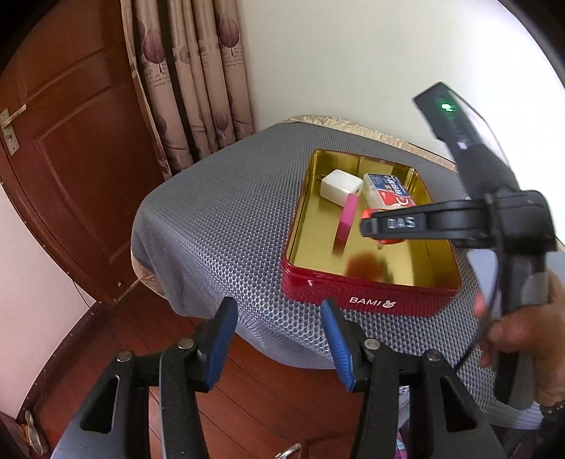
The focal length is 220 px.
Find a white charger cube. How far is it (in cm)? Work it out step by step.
Pixel: (338, 184)
Endpoints: (322, 178), (355, 194)
Apparent size = √((355 − 322)² + (194 − 178)²) = 37 px
Physical size ≈ 5.0 cm
Distance = focal length × physical size / apparent size = 220 × 5.0 / 37 = 29.7 cm
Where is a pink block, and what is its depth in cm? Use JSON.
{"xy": [346, 219], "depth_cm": 23.1}
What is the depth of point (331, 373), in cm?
60.9
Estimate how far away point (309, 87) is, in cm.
56.2
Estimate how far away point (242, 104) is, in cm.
70.9
